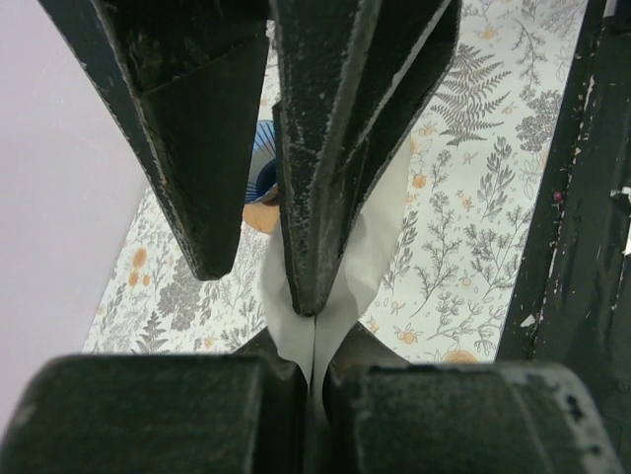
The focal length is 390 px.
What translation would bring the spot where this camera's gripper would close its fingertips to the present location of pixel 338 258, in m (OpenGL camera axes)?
(0.007, 0.014, 0.048)

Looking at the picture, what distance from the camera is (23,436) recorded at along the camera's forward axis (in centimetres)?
3.0

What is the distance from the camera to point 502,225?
44.2cm

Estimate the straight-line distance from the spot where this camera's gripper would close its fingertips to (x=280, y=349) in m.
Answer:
0.067

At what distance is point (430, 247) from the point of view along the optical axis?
0.476 metres

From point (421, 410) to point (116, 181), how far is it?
839 millimetres

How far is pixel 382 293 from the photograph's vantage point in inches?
19.25

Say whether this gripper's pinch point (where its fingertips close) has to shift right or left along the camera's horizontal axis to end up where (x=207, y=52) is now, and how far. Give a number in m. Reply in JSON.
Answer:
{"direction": "left", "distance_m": 0.024}

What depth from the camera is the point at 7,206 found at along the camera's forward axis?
2.014ft

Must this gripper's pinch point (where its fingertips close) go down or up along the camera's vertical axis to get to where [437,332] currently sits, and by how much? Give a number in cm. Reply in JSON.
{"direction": "down", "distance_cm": 8.9}

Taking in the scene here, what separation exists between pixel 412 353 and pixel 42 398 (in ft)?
1.494

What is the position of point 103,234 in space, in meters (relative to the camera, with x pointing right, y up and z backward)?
(-0.426, 0.007, -0.748)

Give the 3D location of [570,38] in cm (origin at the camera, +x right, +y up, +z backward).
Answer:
(30.2, 24.2, -46.3)

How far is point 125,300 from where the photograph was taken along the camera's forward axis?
28.63 inches

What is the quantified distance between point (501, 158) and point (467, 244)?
11.3 cm

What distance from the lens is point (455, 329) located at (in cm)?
43.5

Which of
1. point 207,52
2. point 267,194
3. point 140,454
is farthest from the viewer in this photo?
point 267,194

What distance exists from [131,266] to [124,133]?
29.41 inches

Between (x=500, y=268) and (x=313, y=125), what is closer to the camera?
(x=313, y=125)

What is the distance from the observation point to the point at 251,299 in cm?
58.5

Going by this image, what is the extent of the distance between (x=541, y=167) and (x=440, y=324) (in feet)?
0.703

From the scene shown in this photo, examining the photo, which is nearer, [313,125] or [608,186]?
[313,125]

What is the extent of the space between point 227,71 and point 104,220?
0.761 meters

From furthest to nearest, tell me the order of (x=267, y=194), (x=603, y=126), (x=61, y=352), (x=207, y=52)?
(x=61, y=352) → (x=603, y=126) → (x=267, y=194) → (x=207, y=52)

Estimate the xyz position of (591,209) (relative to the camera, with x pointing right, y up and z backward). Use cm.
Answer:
(28.3, 3.0, -40.2)

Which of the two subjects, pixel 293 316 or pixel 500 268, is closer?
pixel 293 316

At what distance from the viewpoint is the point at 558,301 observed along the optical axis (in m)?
0.394
